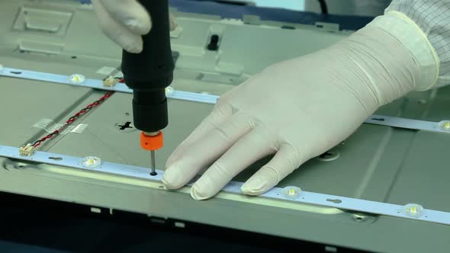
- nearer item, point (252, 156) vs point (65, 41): Point (252, 156)
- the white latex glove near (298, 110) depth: 28.2 inches
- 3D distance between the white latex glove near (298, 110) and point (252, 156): 2.2 inches
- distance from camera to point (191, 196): 26.4 inches
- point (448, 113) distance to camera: 31.1 inches
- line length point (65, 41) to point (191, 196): 12.1 inches
